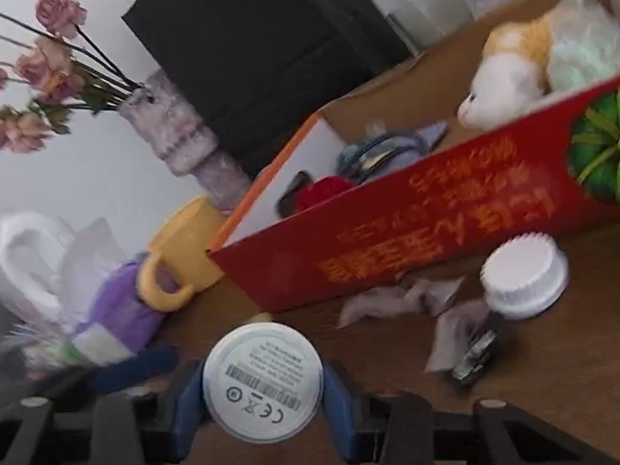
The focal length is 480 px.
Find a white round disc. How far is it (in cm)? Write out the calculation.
Location: (262, 384)
Edges: (260, 444), (265, 322)
Apparent size = √((265 − 260)² + (444 − 322)²) = 122 px
Real size ≈ 3.4 cm
Distance = focal length × real size / apparent size = 480 × 3.4 / 122 = 13.4 cm
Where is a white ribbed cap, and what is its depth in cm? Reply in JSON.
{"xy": [526, 275], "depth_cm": 18.4}
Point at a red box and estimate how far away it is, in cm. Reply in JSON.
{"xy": [455, 207], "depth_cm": 22.4}
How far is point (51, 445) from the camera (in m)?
0.08
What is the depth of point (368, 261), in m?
0.28
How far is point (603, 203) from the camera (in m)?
0.18
